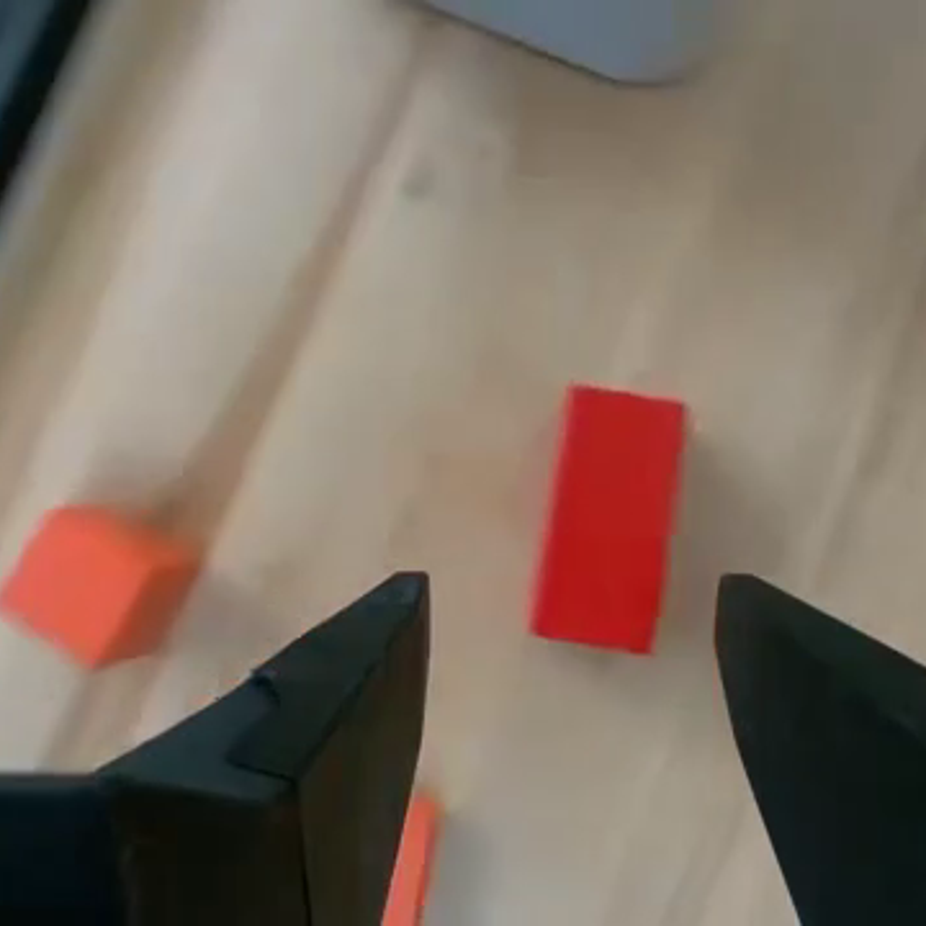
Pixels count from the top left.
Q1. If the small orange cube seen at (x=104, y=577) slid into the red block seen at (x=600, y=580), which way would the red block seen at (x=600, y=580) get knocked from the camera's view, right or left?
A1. right

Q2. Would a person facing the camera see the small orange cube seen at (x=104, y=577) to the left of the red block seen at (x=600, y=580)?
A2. no

